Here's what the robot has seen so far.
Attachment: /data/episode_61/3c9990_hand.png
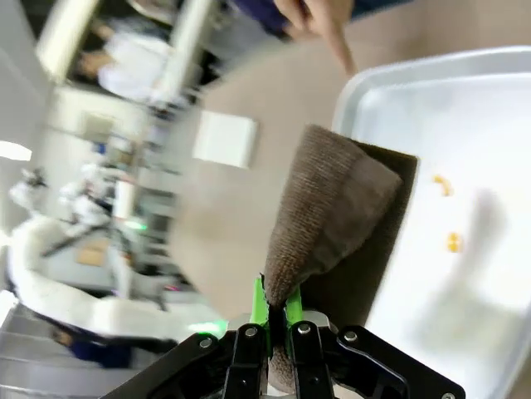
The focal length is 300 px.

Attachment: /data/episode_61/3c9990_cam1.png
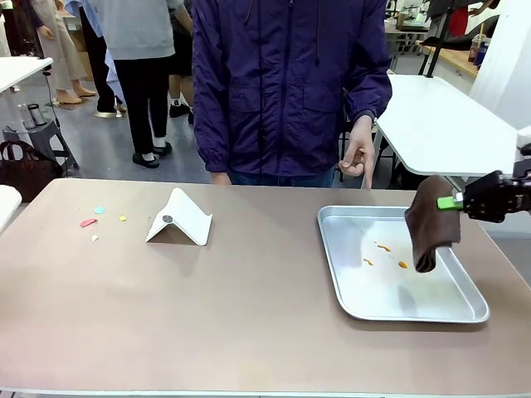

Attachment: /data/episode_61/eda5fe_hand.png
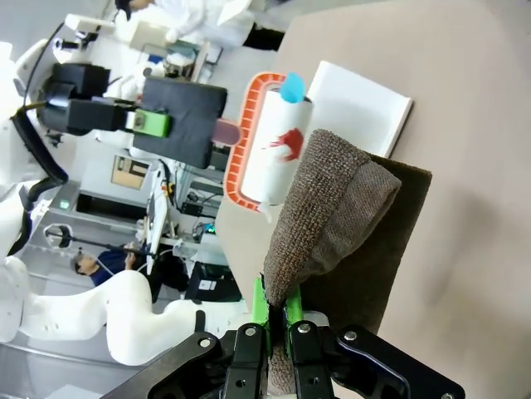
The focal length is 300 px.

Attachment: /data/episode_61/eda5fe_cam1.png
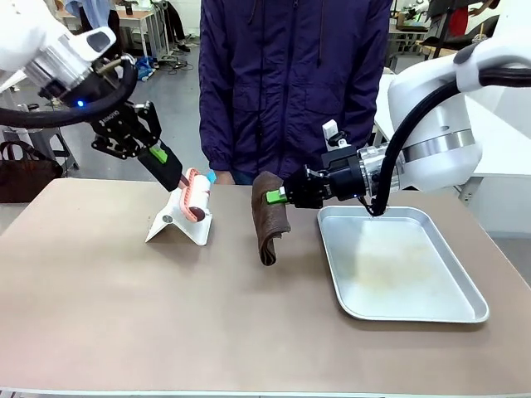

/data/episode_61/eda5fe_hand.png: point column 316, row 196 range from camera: 119 mm.
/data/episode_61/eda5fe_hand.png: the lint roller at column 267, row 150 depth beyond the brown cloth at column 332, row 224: 154 mm.
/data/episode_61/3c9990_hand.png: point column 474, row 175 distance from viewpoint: 247 mm.
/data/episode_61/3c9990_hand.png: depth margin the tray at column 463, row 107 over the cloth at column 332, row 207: 144 mm.
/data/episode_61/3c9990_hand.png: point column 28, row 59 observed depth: 2609 mm.
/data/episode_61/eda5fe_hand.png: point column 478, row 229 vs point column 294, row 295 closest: Point column 294, row 295.
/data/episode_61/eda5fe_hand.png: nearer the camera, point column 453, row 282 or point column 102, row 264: Point column 453, row 282.
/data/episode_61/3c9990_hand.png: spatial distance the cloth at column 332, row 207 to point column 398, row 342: 255 mm.
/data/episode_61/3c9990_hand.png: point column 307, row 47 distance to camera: 525 mm.
